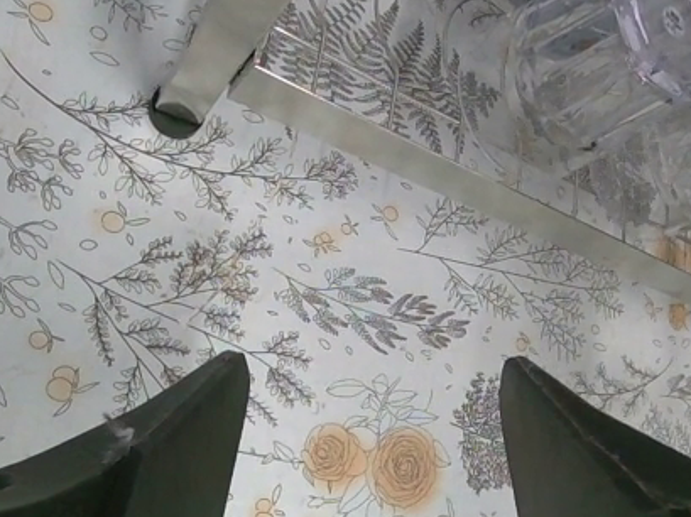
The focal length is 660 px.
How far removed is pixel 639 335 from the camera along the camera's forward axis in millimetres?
412

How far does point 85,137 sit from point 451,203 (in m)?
0.185

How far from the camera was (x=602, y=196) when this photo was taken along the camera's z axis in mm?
417

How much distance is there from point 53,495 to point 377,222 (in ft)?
0.881

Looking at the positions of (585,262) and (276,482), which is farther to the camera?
(585,262)

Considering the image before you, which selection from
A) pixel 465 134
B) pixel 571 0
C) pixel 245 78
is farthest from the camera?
pixel 465 134

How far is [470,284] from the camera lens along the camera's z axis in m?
0.354

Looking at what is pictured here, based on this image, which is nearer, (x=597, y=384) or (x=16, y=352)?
(x=16, y=352)

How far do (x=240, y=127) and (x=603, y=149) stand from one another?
0.164 metres

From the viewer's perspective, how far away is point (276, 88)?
239mm

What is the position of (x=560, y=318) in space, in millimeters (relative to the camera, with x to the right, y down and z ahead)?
(127, 35, 381)

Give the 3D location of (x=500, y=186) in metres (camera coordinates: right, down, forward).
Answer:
(0.065, -0.030, 0.275)

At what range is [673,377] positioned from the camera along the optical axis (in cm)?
42.0

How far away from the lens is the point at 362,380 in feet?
1.027

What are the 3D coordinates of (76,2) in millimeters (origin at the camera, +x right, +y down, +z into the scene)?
(-111, -106, 283)

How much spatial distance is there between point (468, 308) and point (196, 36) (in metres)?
0.198

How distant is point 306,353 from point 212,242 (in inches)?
2.59

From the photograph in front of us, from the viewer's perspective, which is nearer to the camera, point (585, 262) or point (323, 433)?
point (323, 433)

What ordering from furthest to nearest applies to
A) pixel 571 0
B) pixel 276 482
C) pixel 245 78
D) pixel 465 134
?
pixel 465 134 > pixel 276 482 > pixel 571 0 > pixel 245 78

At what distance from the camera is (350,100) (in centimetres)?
33.9

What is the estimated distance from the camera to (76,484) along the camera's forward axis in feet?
0.257

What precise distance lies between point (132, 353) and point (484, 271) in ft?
0.622

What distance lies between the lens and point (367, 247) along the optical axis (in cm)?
32.8
